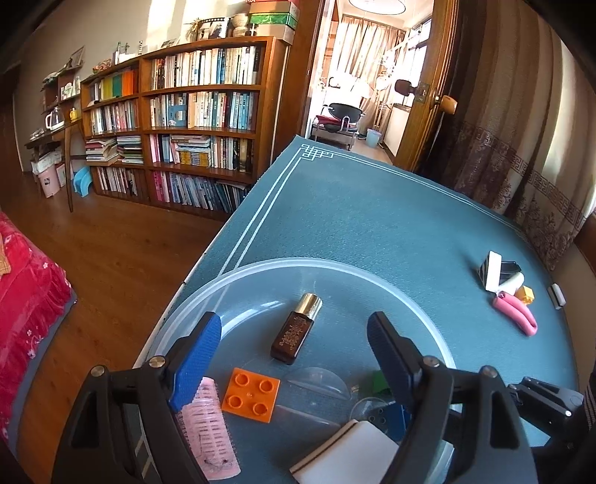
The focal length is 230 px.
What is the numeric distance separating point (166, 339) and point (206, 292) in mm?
45

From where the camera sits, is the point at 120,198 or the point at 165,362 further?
the point at 120,198

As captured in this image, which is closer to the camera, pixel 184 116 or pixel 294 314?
pixel 294 314

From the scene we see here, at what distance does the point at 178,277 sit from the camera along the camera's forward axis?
1.014 metres

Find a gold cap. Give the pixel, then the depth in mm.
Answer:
(308,305), 174 mm

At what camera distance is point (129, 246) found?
3.571 ft

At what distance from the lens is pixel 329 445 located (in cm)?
10.0

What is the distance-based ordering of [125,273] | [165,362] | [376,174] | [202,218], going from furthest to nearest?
[202,218] > [125,273] > [376,174] > [165,362]

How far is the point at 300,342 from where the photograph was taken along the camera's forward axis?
151 millimetres

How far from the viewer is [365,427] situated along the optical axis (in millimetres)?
104

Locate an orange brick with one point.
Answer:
(251,395)

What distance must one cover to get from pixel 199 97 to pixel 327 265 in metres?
1.227

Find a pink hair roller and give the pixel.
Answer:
(216, 428)

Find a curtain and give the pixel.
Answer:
(522, 149)

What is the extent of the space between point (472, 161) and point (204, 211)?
56.29 inches

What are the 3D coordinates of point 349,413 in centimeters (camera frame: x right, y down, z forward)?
(4.0, 11.4, 13.3)

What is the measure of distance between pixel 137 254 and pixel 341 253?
1.223 meters

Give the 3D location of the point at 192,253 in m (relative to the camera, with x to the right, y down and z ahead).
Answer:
(-0.540, -0.006, 1.143)

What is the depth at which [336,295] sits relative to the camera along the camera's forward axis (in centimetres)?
19.2

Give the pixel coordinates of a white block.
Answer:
(346, 454)

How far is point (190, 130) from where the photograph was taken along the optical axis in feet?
3.338

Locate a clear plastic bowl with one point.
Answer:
[335,264]

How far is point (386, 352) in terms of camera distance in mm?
87
